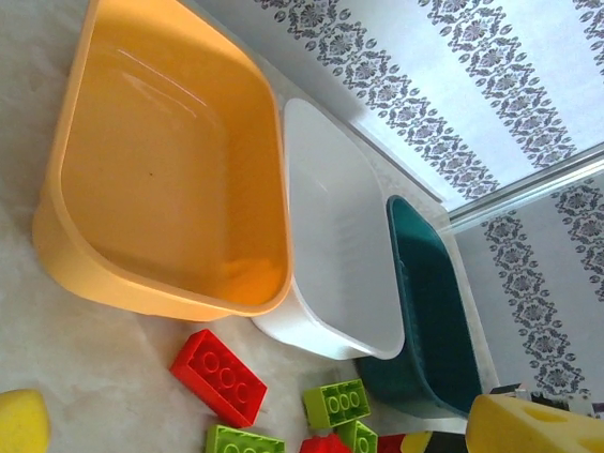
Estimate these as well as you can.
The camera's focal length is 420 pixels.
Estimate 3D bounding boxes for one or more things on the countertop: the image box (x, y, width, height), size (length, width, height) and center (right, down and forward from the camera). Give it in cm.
red toy brick: [170, 330, 98, 98]; [6.8, 3.4, 2.4]; [-5.7, 10.2, 26.9] cm

